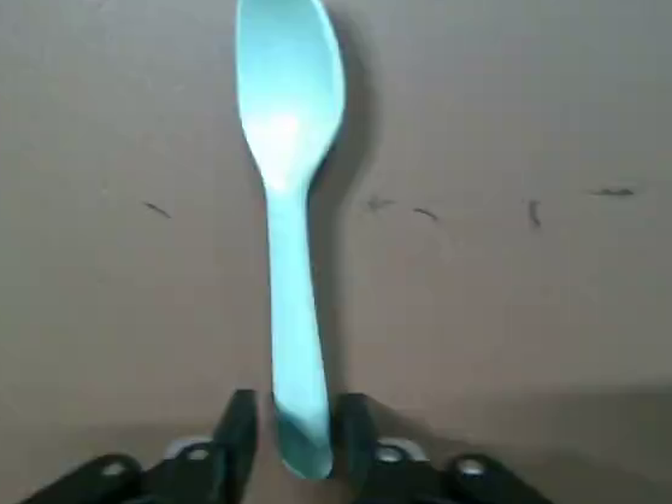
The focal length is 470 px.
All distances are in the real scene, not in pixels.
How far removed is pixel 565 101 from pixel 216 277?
113 mm

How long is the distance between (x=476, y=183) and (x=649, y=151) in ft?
0.130

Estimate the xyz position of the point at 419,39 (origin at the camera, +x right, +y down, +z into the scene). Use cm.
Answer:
(2.1, -5.3, 11.6)

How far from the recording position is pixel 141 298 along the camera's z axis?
0.548 ft

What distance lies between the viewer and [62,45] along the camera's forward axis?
14.6 cm

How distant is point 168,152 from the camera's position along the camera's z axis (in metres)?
0.146

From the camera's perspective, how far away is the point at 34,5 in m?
0.144

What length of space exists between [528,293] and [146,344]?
0.133m

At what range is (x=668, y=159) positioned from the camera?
0.109 metres

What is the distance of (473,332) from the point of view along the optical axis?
13.5 centimetres

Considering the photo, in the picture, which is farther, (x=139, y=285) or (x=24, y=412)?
(x=24, y=412)

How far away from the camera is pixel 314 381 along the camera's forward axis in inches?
5.32

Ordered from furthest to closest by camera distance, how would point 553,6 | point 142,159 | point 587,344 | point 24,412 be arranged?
point 24,412 → point 142,159 → point 587,344 → point 553,6

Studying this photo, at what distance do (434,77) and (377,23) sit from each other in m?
0.020

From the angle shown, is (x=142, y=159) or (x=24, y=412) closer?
(x=142, y=159)

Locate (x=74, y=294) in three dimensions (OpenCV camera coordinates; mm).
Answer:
(-100, 16, 176)

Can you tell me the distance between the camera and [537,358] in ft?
0.433
